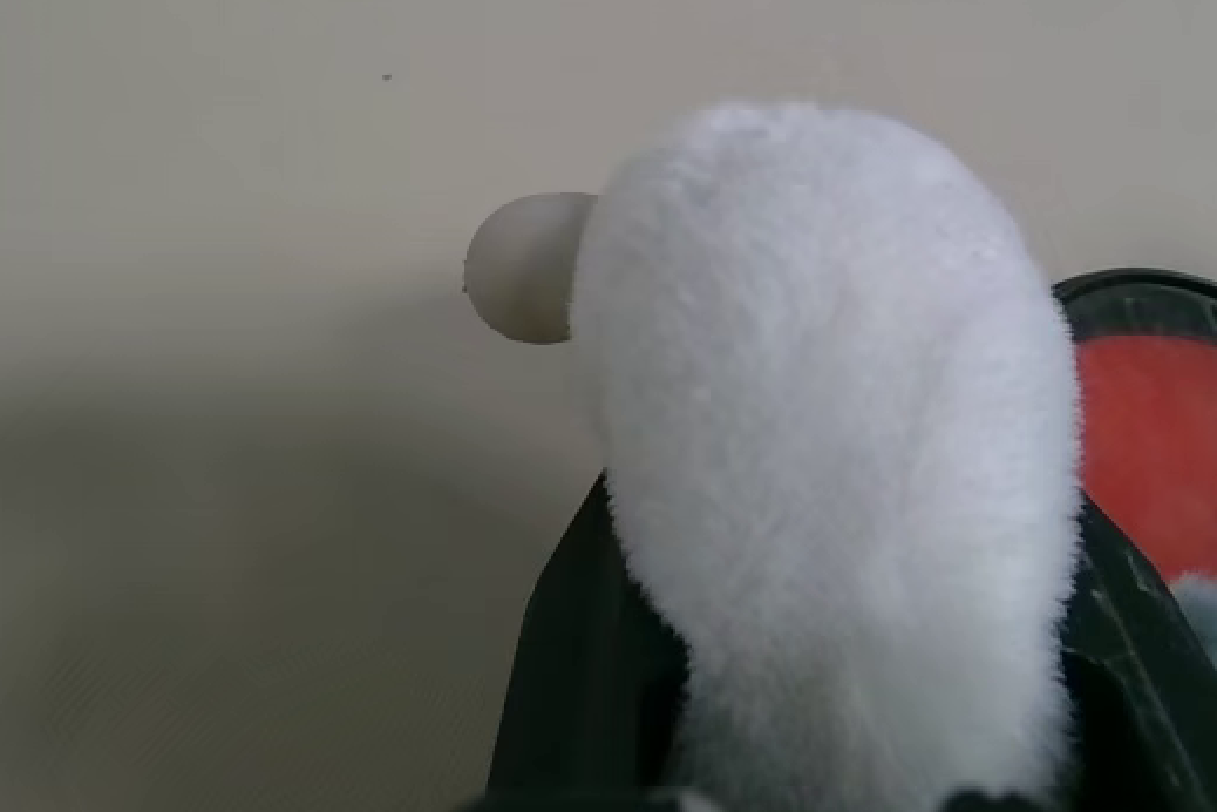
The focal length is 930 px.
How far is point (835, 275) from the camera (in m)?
0.062
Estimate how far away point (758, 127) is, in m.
0.070
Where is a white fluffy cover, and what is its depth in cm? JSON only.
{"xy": [828, 357], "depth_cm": 6.0}
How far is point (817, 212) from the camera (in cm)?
6.4
